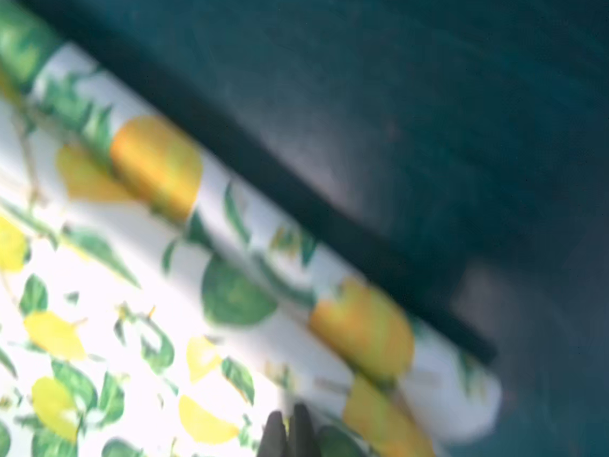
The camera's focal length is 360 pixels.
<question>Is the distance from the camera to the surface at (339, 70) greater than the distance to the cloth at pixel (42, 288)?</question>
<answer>no</answer>
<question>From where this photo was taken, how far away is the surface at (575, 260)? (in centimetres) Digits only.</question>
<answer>6.9</answer>
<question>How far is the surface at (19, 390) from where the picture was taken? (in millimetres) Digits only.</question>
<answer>138</answer>
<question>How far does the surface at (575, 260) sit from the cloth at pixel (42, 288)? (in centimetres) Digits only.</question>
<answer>13.9</answer>
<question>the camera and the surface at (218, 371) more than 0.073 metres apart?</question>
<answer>yes</answer>
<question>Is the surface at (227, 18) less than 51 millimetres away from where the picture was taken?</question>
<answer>no</answer>
